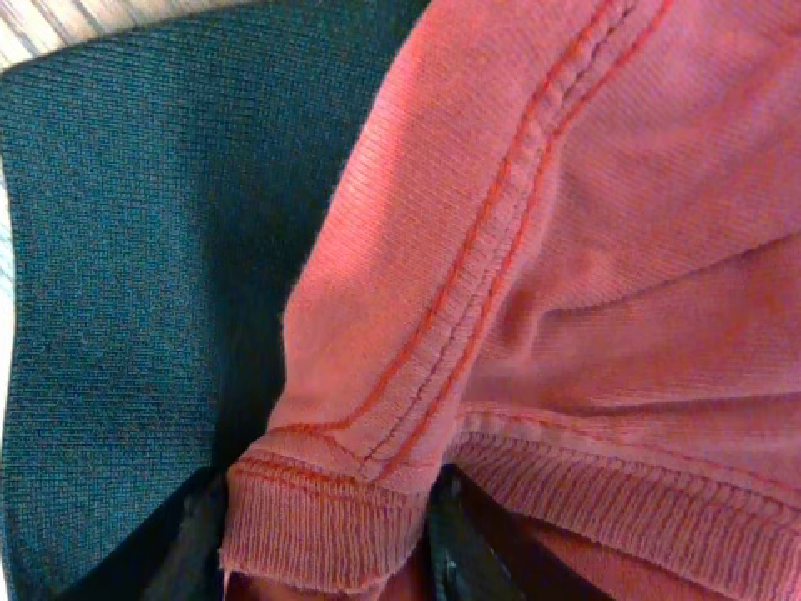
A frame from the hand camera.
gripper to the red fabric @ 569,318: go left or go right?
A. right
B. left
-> A.
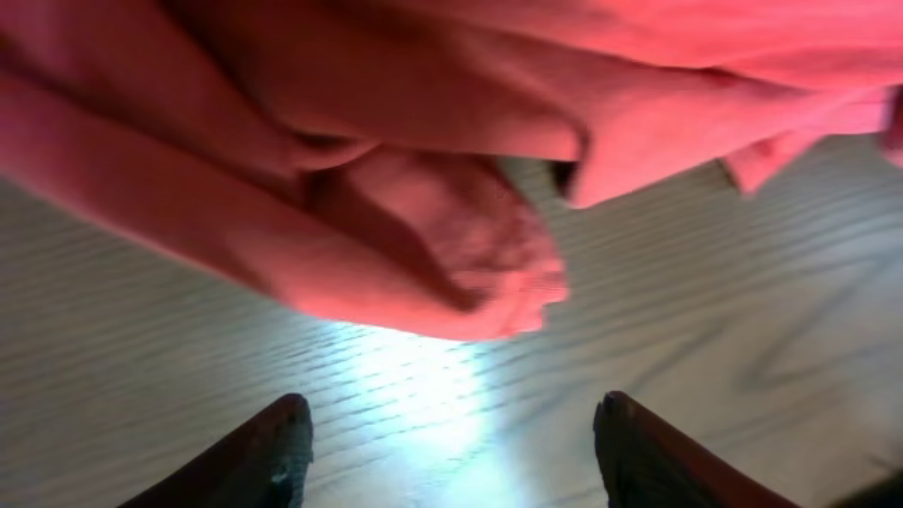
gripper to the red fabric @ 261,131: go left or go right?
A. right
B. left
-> B.
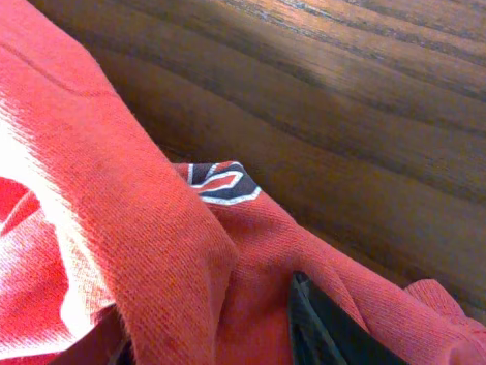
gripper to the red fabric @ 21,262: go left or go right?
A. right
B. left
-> B.
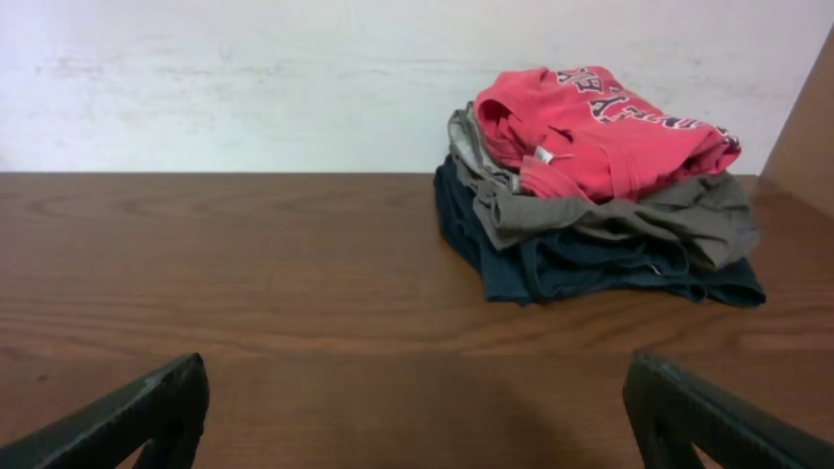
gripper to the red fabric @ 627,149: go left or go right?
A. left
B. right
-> B.
